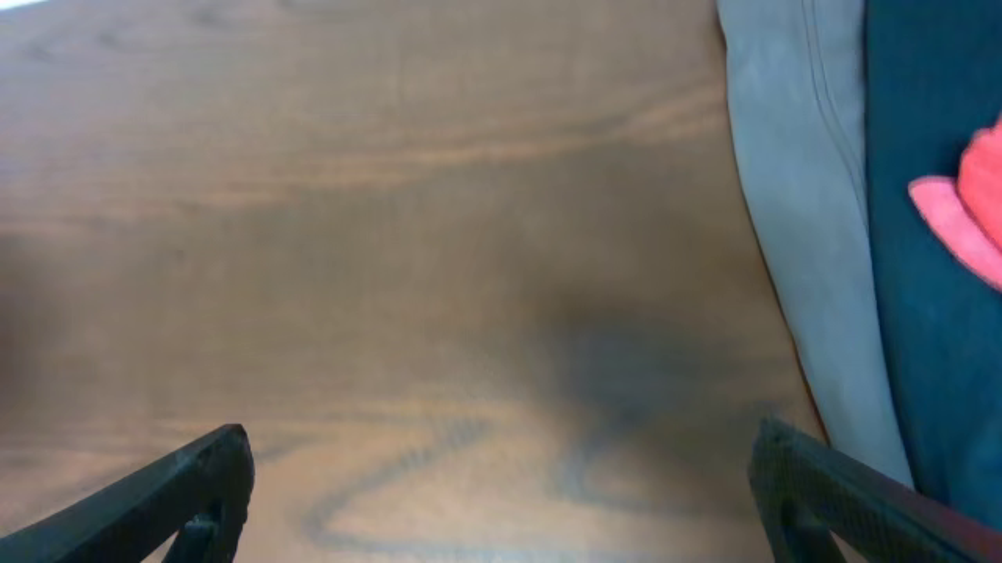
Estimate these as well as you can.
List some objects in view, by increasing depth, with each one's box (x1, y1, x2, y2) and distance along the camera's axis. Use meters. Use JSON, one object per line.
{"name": "red cloth", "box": [910, 125, 1002, 291], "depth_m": 0.231}
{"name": "dark blue cloth", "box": [866, 0, 1002, 529], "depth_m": 0.290}

